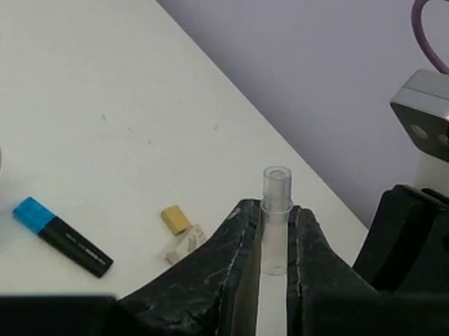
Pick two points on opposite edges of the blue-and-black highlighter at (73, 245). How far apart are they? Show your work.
Real size ≈ 10.5 cm
Opposite edges: (18, 204), (107, 270)
Size in pixels = √((107 − 18)² + (270 − 204)²) = 111 px
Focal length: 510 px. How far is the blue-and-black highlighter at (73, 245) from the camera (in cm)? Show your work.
Depth = focal length × real size ÷ size in pixels = 510 × 10.5 ÷ 111 = 48.2 cm
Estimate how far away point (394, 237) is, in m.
0.239
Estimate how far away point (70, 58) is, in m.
0.681
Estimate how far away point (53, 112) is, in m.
0.601
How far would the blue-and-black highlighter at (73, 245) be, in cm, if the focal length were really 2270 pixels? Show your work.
Depth = focal length × real size ÷ size in pixels = 2270 × 10.5 ÷ 111 = 214.7 cm
